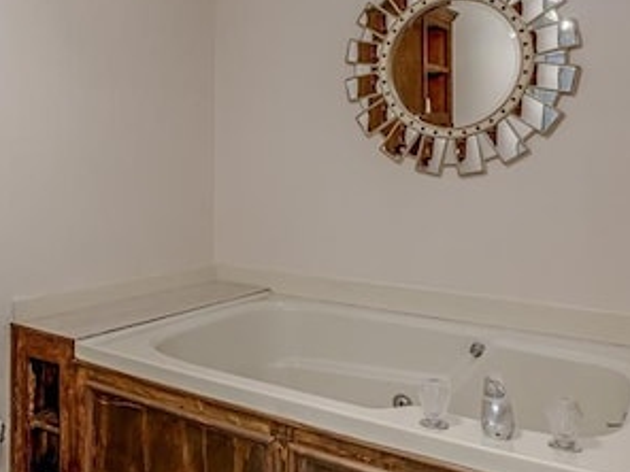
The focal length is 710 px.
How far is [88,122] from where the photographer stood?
271 cm

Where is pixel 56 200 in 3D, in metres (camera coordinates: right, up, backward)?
(-0.99, 0.13, -2.60)

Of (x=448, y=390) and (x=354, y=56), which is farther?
(x=354, y=56)

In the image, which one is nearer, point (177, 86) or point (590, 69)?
point (590, 69)

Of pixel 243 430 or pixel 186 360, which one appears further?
pixel 186 360

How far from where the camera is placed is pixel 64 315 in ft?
8.48

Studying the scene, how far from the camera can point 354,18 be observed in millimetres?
3009

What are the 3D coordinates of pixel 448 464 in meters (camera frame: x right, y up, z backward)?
(0.28, -0.51, -1.71)

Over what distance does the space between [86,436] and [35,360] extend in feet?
1.11

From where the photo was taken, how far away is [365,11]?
297 centimetres

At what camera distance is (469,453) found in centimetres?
168

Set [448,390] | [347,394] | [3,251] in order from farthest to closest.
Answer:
[347,394] > [3,251] > [448,390]

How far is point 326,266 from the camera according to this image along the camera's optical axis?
3.20m

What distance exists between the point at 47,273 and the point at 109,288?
0.31 metres

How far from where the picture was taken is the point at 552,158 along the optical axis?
2.68 metres

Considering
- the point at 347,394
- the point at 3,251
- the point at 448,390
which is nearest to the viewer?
the point at 448,390

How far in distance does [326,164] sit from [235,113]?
55 centimetres

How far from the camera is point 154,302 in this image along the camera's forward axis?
289 centimetres

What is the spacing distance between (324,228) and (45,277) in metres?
1.22

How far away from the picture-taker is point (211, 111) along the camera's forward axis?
339cm

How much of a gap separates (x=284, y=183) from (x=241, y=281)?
1.71 feet

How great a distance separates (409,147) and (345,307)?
72 cm

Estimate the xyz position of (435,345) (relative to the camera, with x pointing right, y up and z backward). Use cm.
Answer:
(43, -40, -282)
